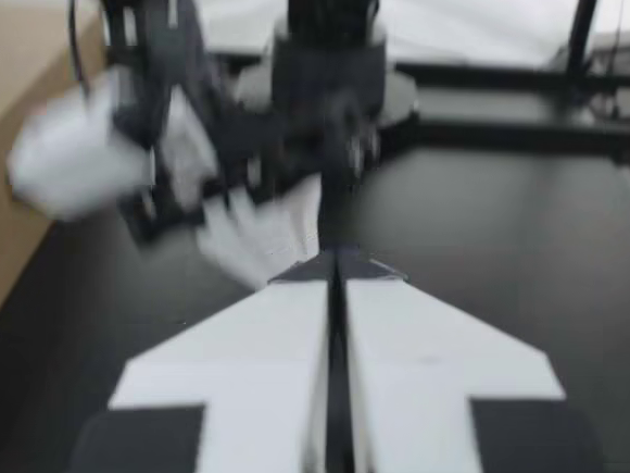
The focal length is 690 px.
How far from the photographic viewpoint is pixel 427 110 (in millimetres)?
781

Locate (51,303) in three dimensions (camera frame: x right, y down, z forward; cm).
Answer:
(-18.8, 4.8, 50.3)

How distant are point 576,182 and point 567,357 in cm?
24.8

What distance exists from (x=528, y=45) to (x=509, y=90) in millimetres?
129

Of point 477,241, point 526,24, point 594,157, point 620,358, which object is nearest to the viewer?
point 620,358

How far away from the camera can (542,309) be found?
51.1cm

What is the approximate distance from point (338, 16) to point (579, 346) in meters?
0.370

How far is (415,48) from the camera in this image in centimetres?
93.1

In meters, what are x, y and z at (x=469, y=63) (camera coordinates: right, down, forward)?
(0.192, -0.215, 0.853)

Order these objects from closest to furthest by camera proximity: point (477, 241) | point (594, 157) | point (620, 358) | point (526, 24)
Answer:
point (620, 358) < point (477, 241) < point (594, 157) < point (526, 24)

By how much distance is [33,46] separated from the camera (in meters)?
0.581

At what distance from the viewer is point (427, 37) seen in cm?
95.9

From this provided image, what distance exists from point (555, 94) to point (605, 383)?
0.475 meters

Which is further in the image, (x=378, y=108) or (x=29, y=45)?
(x=378, y=108)

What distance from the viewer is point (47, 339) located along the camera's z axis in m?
0.474

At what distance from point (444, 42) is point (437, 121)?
0.889 feet

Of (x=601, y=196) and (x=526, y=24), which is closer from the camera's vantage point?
(x=601, y=196)

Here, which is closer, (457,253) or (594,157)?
(457,253)

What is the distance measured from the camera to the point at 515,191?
645 millimetres

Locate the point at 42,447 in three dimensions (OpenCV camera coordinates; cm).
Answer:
(-15.6, 12.1, 40.4)

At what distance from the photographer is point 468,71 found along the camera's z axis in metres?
0.850

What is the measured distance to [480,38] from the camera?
951mm

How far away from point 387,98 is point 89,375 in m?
0.443
